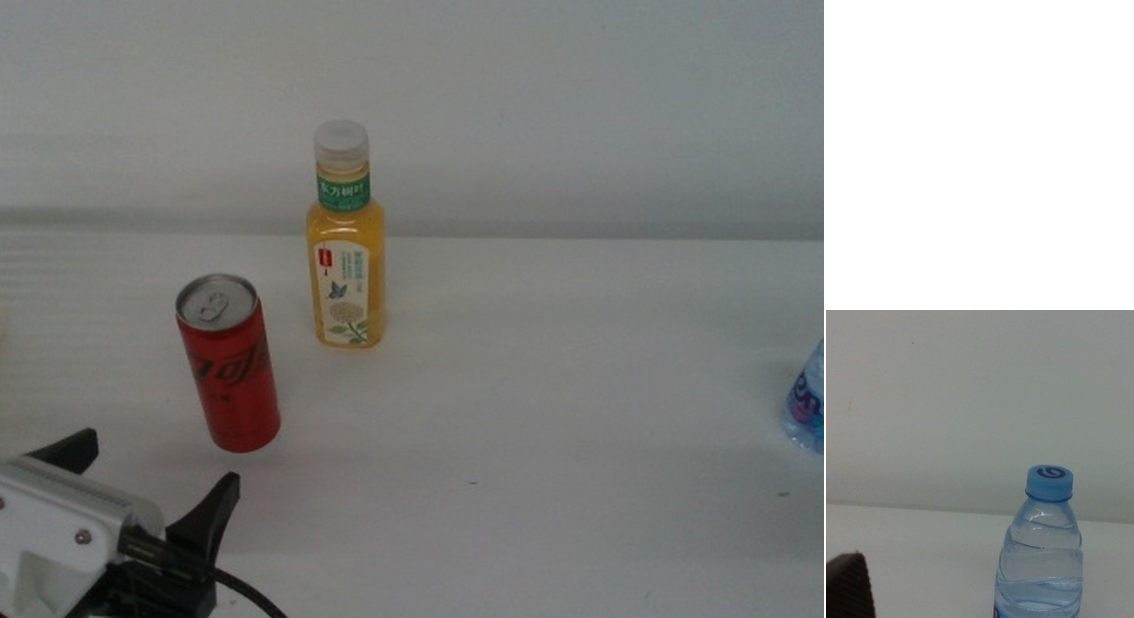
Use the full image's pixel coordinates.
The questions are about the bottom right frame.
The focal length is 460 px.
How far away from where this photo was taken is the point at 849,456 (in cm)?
66.6

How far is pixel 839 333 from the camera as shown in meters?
0.607

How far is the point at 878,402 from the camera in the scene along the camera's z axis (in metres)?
0.635

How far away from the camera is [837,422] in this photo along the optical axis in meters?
0.649

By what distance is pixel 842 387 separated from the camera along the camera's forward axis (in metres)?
0.632

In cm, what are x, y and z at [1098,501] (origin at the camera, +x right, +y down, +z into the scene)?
(17.1, 5.4, 65.6)

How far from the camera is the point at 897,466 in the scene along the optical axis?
66.5 cm

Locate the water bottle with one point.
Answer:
[1041,569]

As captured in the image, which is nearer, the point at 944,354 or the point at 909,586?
the point at 909,586

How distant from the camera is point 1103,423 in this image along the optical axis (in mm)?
615

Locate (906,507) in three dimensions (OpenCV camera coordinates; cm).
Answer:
(-10.5, 6.3, 68.6)

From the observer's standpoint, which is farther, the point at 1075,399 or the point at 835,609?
the point at 1075,399

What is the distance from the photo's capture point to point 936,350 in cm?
60.3

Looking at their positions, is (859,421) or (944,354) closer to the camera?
(944,354)

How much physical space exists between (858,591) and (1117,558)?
0.464 metres

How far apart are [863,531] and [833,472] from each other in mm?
141

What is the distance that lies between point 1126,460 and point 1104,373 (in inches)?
5.00

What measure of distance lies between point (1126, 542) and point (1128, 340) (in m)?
0.256
